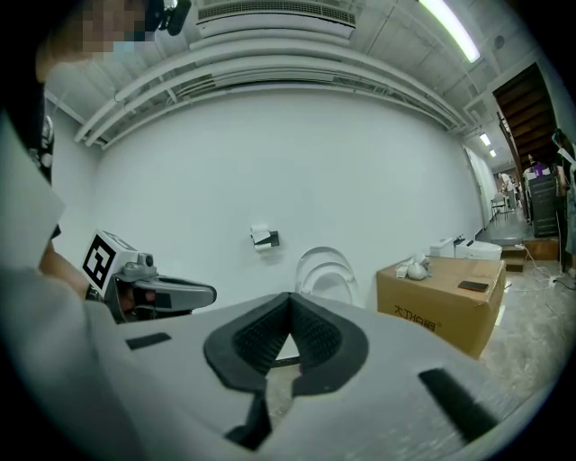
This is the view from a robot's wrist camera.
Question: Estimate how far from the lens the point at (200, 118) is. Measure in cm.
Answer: 95.6 centimeters

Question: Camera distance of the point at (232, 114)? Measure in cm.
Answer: 99.1 centimeters

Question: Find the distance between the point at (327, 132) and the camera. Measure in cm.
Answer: 106.8 centimeters

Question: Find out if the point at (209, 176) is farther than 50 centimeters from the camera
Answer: yes

